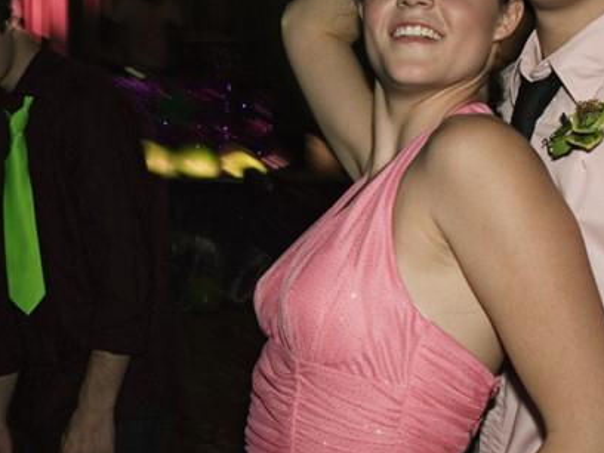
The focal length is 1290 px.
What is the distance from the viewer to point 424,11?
1.62 m

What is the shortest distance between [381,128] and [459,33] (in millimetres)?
175

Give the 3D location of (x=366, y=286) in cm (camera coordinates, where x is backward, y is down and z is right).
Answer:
(-151, 7, 7)

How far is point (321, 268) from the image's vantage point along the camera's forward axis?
1557 mm

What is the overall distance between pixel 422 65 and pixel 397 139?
0.38ft

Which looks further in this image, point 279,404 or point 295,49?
point 295,49

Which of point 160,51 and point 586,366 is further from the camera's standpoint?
point 160,51

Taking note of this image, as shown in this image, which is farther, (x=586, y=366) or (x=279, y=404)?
(x=279, y=404)

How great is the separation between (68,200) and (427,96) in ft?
4.87

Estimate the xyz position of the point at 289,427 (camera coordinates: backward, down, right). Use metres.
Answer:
(-1.61, 0.25, -0.02)

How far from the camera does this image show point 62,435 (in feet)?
9.62

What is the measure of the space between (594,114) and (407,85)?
24 cm

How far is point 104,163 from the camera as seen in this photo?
290 cm

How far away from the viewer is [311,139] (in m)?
9.88

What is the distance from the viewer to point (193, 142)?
8.89m

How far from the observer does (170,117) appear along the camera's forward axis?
8467 mm

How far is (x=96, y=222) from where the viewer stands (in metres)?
2.89

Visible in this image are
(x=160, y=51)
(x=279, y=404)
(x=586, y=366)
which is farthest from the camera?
(x=160, y=51)

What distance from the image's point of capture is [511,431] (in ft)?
5.67

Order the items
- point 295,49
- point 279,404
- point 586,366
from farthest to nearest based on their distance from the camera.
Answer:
point 295,49 → point 279,404 → point 586,366

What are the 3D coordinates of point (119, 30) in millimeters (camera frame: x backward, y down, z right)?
(-9075, -1402, -1304)

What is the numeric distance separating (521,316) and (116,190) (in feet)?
5.49

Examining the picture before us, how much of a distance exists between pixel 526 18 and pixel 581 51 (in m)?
0.15
